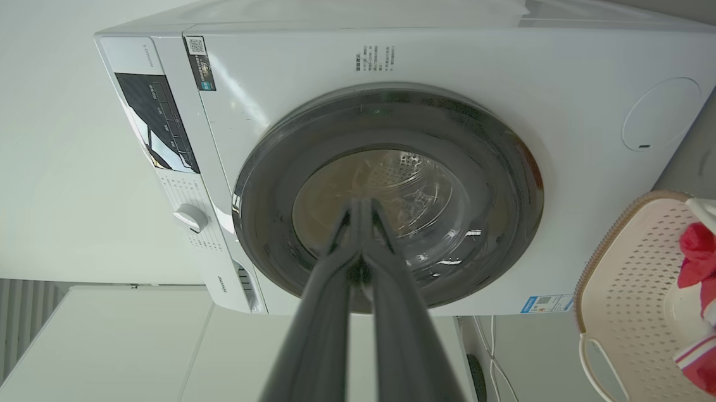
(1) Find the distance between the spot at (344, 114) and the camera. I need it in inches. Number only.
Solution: 14.8
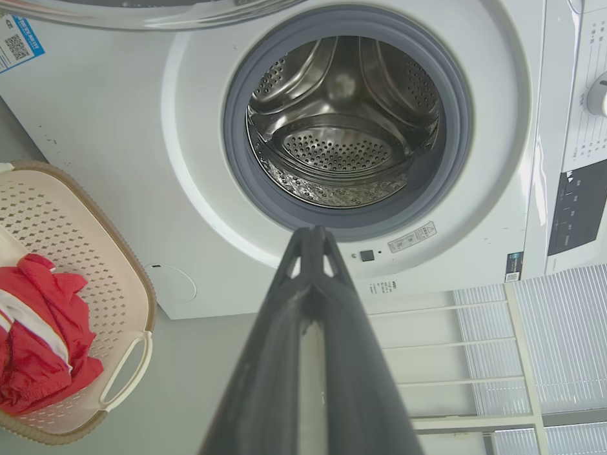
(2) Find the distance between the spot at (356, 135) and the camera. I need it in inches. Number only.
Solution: 31.9
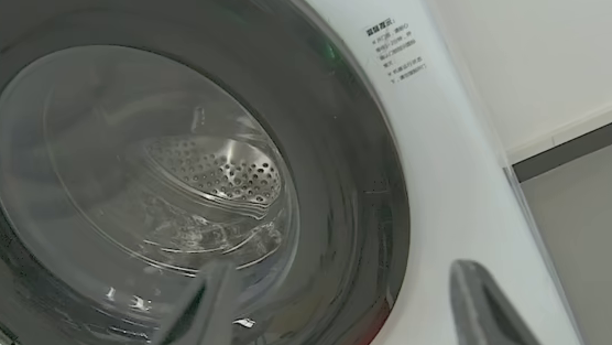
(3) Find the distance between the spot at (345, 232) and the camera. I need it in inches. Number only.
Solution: 18.7
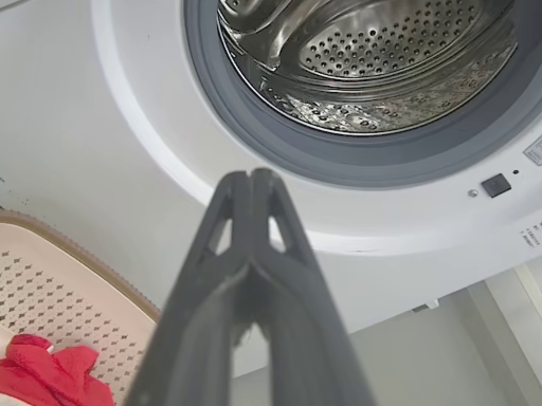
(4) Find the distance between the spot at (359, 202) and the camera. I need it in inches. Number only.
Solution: 22.2
